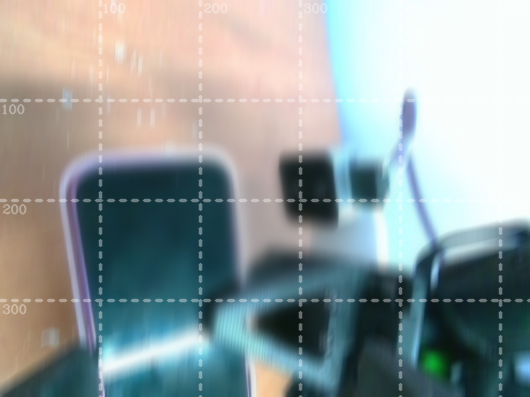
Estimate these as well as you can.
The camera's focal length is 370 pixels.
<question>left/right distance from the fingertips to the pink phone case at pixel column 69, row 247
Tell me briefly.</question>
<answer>Just about 0.055 metres left.</answer>
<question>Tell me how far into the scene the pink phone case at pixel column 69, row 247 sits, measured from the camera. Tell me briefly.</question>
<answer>Maybe 0.129 metres.</answer>
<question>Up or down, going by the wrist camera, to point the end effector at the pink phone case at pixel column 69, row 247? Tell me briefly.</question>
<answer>Up, in the image.</answer>
